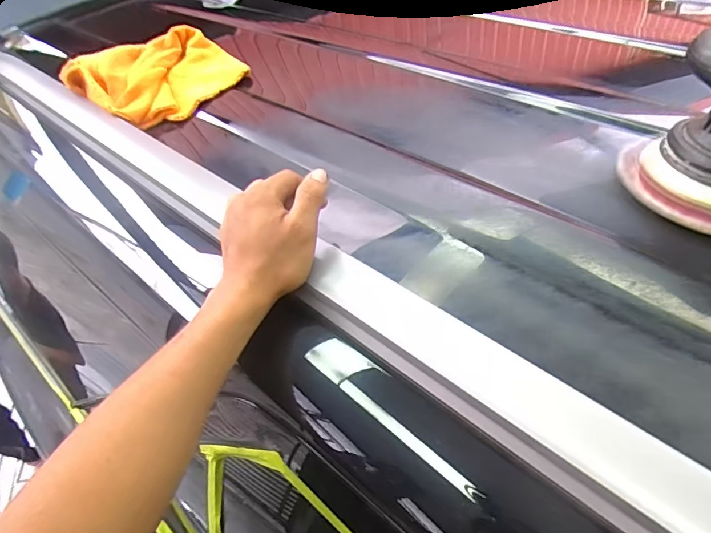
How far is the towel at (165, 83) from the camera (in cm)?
66.3
